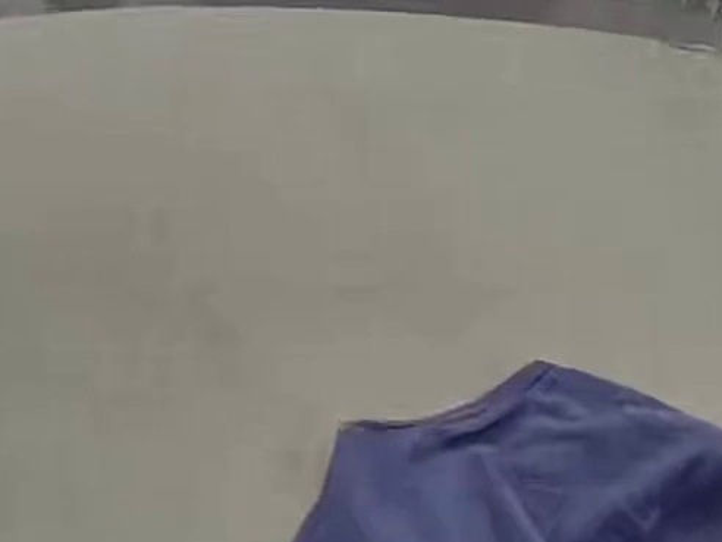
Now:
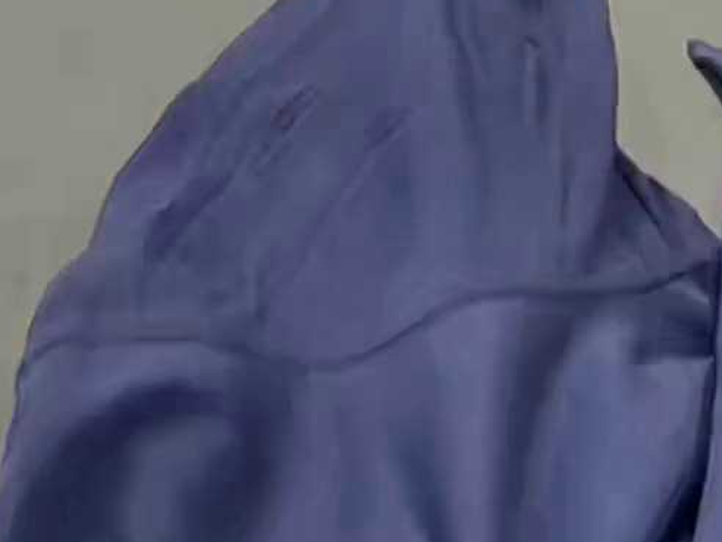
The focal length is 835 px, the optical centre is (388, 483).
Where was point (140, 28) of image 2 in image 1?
[237, 471]
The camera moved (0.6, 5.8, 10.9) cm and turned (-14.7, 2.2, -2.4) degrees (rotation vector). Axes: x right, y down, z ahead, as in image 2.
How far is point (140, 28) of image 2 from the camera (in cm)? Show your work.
In image 1: (237, 471)
Lens distortion: too large to triangulate
Depth ≈ 26.9 cm
